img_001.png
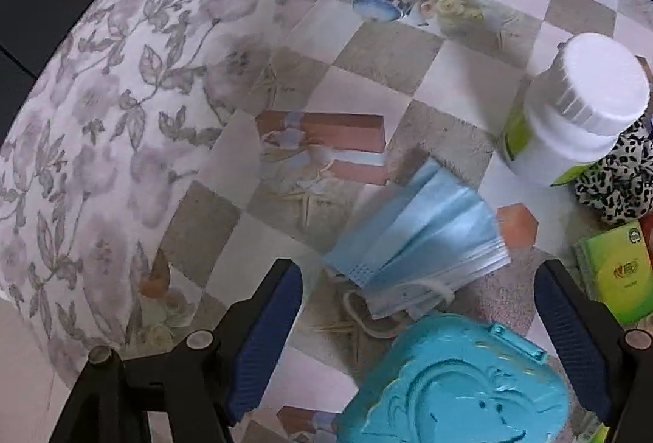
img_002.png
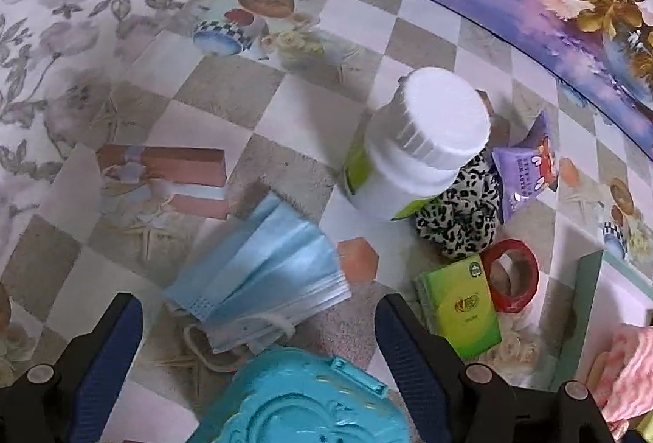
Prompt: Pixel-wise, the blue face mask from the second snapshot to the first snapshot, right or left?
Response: right

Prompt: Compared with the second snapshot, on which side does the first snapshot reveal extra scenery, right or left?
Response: left

